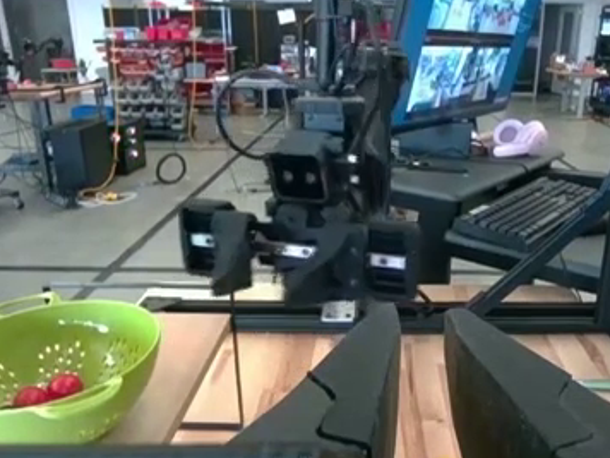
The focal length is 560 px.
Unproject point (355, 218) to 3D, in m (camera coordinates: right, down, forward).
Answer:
(0.036, -0.007, 0.387)

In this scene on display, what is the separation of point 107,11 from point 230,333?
456.0 cm

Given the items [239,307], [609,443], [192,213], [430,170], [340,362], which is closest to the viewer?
[609,443]

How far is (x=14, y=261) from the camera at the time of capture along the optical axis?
9.616 feet

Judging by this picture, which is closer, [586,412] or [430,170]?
[586,412]

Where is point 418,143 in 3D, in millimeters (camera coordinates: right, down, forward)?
(258, -192, 1228)

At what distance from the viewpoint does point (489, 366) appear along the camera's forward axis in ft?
0.25

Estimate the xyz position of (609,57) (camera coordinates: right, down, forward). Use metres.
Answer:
(2.348, -1.326, 4.026)

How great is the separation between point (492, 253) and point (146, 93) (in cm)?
410.2

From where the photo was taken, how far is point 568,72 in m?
4.00

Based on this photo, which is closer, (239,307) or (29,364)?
(29,364)

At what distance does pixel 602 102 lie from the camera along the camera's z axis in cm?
402.8

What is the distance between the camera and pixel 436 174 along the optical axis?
1.11 metres

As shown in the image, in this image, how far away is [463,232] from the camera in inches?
38.50

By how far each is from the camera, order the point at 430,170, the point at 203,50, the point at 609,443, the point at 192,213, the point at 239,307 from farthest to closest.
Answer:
1. the point at 203,50
2. the point at 430,170
3. the point at 239,307
4. the point at 192,213
5. the point at 609,443

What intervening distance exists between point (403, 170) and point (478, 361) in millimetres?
1080

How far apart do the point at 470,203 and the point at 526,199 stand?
154mm

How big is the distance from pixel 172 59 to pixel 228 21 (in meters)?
0.54

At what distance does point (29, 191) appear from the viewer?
12.674 ft

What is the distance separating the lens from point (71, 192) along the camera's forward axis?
386.2 cm

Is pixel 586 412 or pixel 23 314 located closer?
pixel 586 412

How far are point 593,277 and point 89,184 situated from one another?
3671 mm

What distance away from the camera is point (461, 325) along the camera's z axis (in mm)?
94
